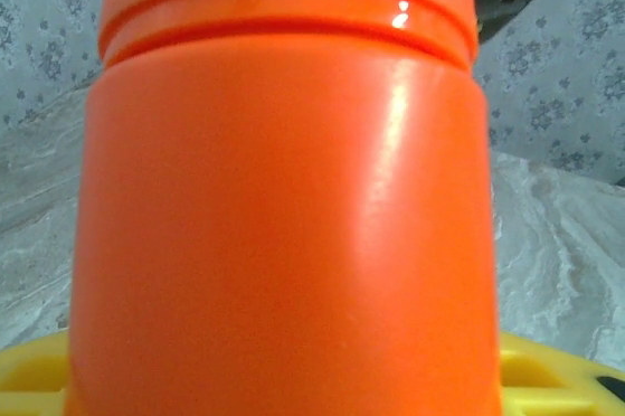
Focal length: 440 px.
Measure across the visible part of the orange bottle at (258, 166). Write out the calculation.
Physical span ≈ 5.4 cm
Opposite edges: (83, 166), (488, 166)
Span in pixels = 488 - 83 = 405 px
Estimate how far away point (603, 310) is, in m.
0.383
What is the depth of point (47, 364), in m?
0.068
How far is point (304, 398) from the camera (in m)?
0.044
